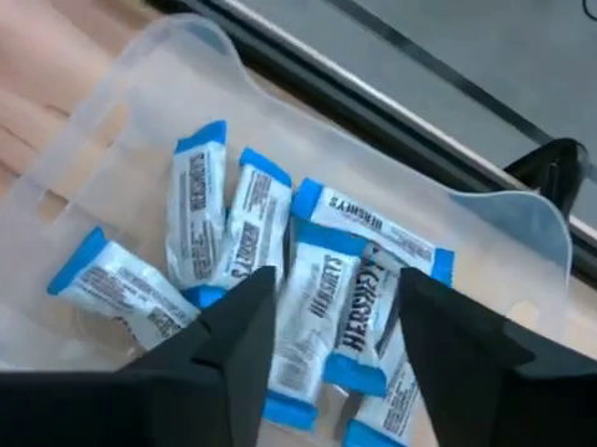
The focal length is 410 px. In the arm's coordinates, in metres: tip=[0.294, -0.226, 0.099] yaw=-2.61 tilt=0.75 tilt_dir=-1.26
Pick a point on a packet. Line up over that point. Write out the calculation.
Packet: at (315, 292)
Spot straight below the gripper: (294, 324)
Offset right in the image ≈ 0.010 m
Offset up in the image ≈ 0.015 m
Image right, in the arm's axes = (cos(yaw), sin(yaw)) = (cos(-2.61), sin(-2.61)) = (-0.862, -0.507)
Image up, in the arm's axes = (-sin(yaw), cos(yaw)) = (0.507, -0.862)
Move = offset right × image right + offset up × image up = 0.010 × (-0.862, -0.507) + 0.015 × (0.507, -0.862) = (-0.001, -0.018) m
Goal = tip + move = (0.294, -0.226) + (-0.001, -0.018) = (0.293, -0.244) m
Length of the move = √((-0.001)² + (-0.018)²) = 0.018 m
Lined up to begin with (within 0.02 m)? 0.018 < 0.02, so yes
